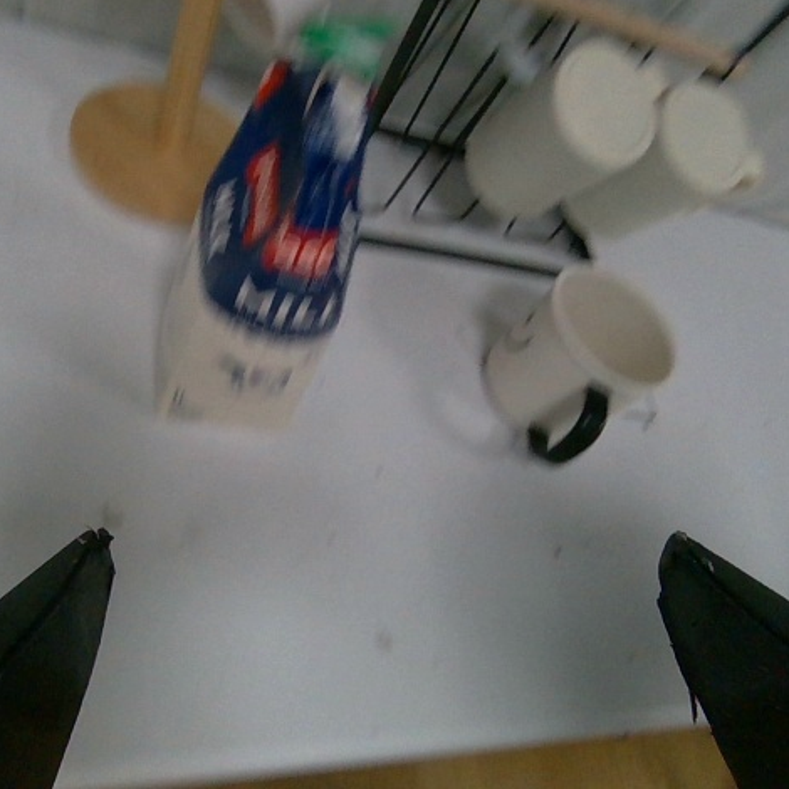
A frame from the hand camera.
If the milk and the cup were lined up directly in front of the lens without changing how far each is from it, which would be at least partly hidden, the milk or the cup?
The cup.
Split the photo with one vertical cut so the milk and the cup land in different parts: is the cup in the right or left part?
Right.
Would the test x < width / 2 evaluate to true for the milk?
Yes.
Would the centre of the photo get closer to the cup if the cup were nudged slightly rightward?
No.
